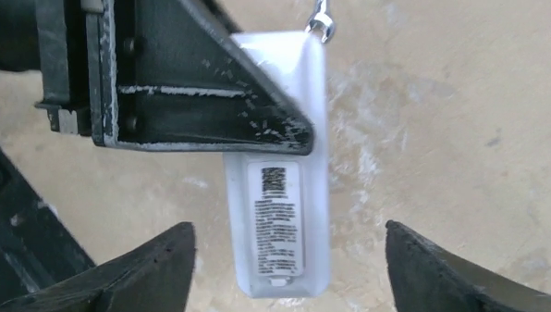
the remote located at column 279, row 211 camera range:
7.2 inches.
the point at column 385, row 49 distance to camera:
13.6 inches.
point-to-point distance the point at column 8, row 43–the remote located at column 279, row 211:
5.1 inches.
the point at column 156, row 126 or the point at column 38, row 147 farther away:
The point at column 38, row 147.
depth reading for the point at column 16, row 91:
15.2 inches.
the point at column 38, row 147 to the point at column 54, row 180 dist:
1.4 inches.
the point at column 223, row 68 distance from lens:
6.3 inches.
